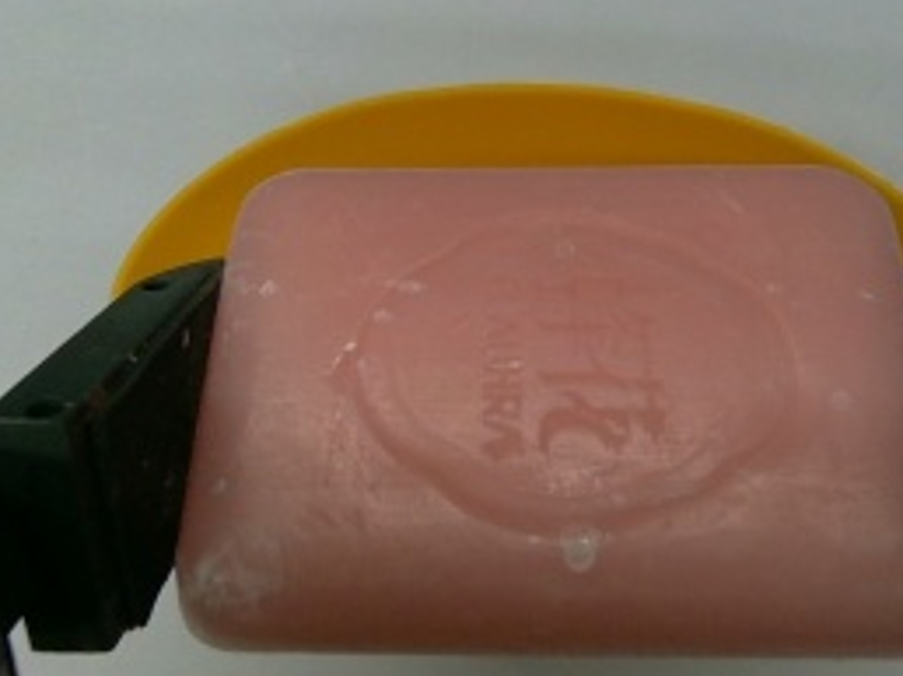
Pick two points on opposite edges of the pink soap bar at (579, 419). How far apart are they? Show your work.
Actual size ≈ 4.8 cm
Edges: (579, 169), (579, 649)
Size in pixels = 649 - 169 = 480 px
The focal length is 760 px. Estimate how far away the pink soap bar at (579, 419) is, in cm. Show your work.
Distance from the camera = focal length * actual size / size in pixels = 760 * 4.8 / 480 = 7.6 cm
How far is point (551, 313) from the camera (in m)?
0.077
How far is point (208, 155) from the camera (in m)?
0.184
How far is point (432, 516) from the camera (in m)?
0.069
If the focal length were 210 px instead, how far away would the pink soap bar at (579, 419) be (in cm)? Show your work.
Distance from the camera = focal length * actual size / size in pixels = 210 * 4.8 / 480 = 2.1 cm
